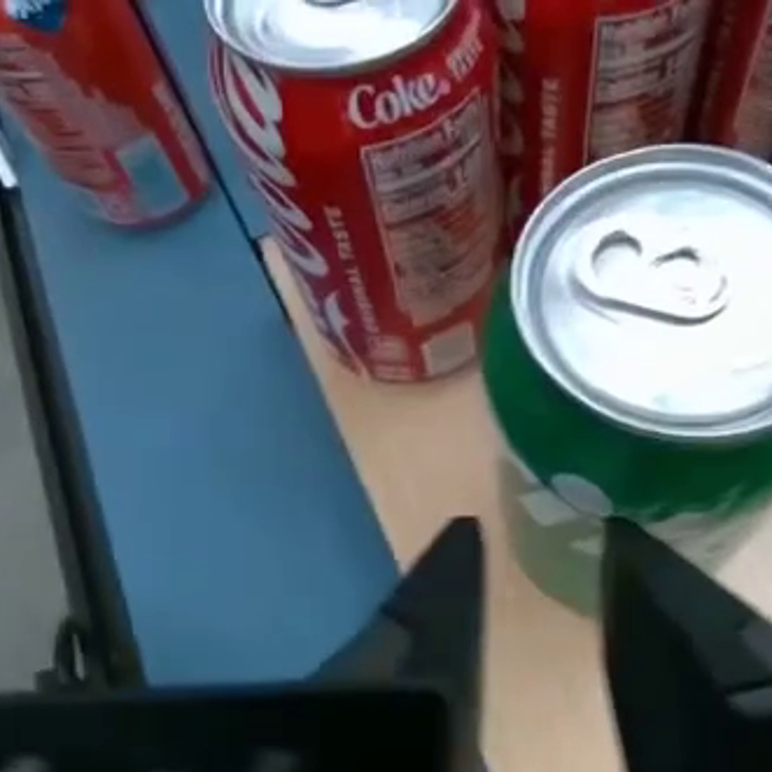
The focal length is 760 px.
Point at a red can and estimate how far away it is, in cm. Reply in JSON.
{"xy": [61, 54], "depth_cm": 26.1}
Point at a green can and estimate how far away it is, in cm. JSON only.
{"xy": [672, 334], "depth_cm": 11.5}
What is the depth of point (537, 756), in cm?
20.2
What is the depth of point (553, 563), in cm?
17.7
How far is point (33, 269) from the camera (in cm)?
33.7
